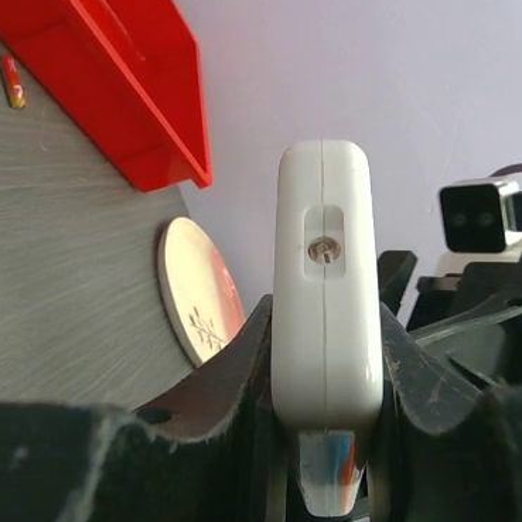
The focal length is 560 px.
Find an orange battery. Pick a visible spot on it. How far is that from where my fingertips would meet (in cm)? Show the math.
Where the fingertips would meet: at (326, 314), depth ≈ 14.9 cm
Orange battery: at (6, 62), depth ≈ 42.7 cm
Ahead = object depth − fingertip depth = 42.7 − 14.9 = 27.8 cm
Right of the fingertips ≈ -25.5 cm
Down from the fingertips ≈ -16.1 cm
Straight-line distance = √(ahead² + right² + down²) = √(27.8² + (-25.5)² + (-16.1)²) = 41.0 cm
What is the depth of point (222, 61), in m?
0.75
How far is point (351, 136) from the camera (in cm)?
75.8
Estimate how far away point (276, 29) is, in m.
0.74
